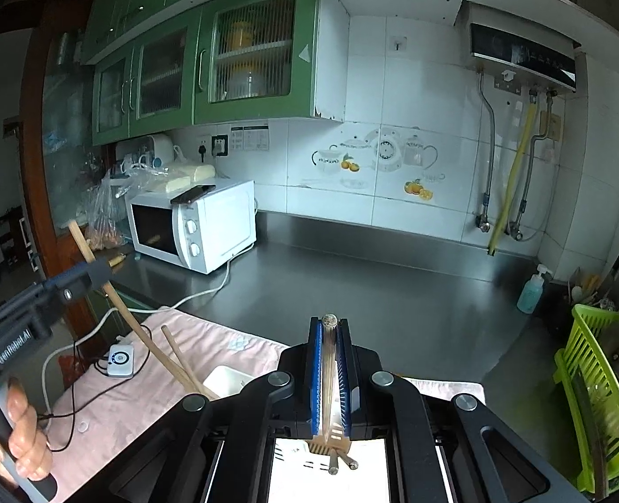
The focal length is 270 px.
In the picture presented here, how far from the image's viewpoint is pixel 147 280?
31.62 inches

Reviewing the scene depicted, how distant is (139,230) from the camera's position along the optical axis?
0.912 m

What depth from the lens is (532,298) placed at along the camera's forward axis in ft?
2.101

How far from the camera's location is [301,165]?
0.967m

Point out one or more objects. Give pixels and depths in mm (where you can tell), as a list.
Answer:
- standing chopstick [179, 356]: 260 mm
- holder [229, 380]: 329 mm
- pink cloth [118, 404]: 364 mm
- green dish rack [609, 404]
- soap bottle [532, 289]: 639 mm

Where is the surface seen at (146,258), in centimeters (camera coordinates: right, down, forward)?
(-64.8, 2.4, 94.3)

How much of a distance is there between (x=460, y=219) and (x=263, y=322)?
0.718 m

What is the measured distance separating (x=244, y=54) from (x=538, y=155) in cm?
96.5

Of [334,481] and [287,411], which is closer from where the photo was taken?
[287,411]

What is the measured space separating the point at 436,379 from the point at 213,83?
0.933 m

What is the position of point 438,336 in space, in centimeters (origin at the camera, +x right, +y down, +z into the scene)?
(32.2, 21.2, 60.6)

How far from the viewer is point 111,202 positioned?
0.981m

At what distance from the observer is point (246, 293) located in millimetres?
767

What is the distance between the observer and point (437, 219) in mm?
867

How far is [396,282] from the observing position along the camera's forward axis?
0.842m

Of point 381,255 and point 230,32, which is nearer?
point 230,32

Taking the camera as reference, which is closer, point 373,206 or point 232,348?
point 232,348

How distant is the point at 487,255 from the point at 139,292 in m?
1.182
